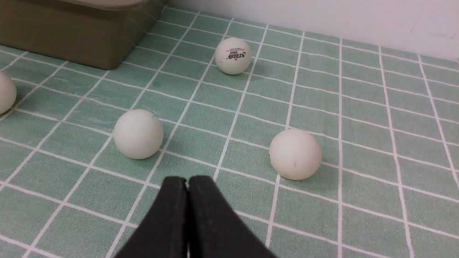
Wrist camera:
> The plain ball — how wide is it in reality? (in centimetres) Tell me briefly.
Looks like 4 cm.
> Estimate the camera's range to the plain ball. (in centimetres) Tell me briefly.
The plain ball sits about 32 cm away.
